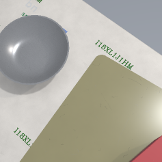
Input: How far does the camera sit from the bowl at 31,50? Measure in cm.
Output: about 62.6cm
Input: What's the camera depth reading for point 5,121? Measure in cm.
Output: about 57.8cm
Input: If you measured straight from the bowl at 31,50 to point 46,150 with a ruler, what would you get? Measure in cm.
Output: about 21.2cm
Input: Okay, point 46,150 versus point 8,17: which one's closer to the camera?
Output: point 46,150
Input: What's the distance from my viewpoint to point 115,112? Measure in cm.
Output: about 58.6cm
Input: I want to know how far point 33,33 is from the camera. Measure in cm.
Output: about 63.2cm
